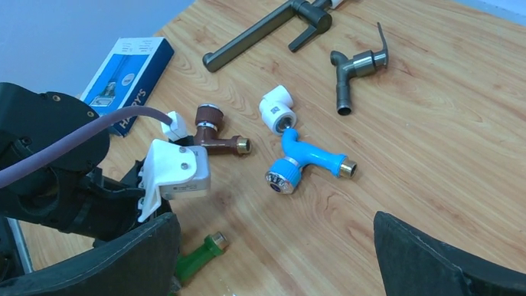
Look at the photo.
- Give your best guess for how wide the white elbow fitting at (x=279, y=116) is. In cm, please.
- About 5.0 centimeters.
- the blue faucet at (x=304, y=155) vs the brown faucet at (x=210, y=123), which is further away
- Probably the brown faucet.
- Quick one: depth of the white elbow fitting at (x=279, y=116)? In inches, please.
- I'd estimate 16.4 inches.
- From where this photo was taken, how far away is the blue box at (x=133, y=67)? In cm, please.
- The camera is 56.4 centimeters from the blue box at (x=133, y=67).
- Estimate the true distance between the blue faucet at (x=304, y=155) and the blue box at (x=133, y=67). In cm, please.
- Roughly 36.7 centimeters.
